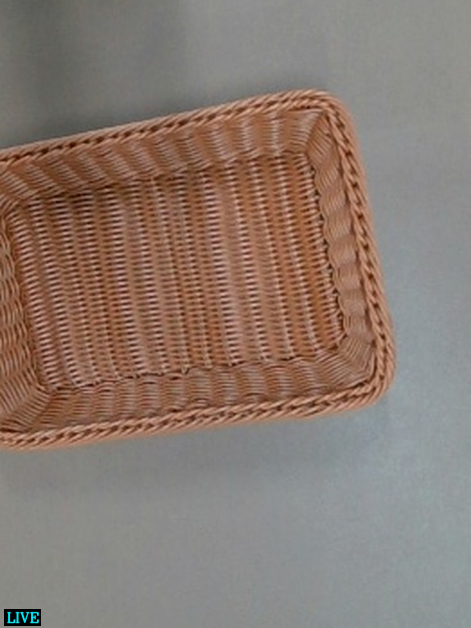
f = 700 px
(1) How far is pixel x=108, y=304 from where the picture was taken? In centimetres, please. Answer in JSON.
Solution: {"estimate_cm": 61}
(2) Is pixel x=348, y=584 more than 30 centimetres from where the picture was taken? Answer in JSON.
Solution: {"estimate": true}
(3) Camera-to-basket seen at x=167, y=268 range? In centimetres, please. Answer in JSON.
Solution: {"estimate_cm": 60}
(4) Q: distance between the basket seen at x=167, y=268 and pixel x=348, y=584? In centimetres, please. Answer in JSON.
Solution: {"estimate_cm": 30}
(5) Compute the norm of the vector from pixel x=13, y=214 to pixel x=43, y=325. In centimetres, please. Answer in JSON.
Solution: {"estimate_cm": 10}
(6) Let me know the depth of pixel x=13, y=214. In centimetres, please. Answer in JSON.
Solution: {"estimate_cm": 61}
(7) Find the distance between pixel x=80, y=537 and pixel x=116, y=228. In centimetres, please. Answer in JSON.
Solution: {"estimate_cm": 28}
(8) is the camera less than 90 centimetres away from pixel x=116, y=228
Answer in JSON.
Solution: {"estimate": true}
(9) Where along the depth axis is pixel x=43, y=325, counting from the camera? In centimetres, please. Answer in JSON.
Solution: {"estimate_cm": 61}
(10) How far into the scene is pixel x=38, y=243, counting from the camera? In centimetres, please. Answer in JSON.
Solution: {"estimate_cm": 61}
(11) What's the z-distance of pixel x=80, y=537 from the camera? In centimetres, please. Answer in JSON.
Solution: {"estimate_cm": 62}
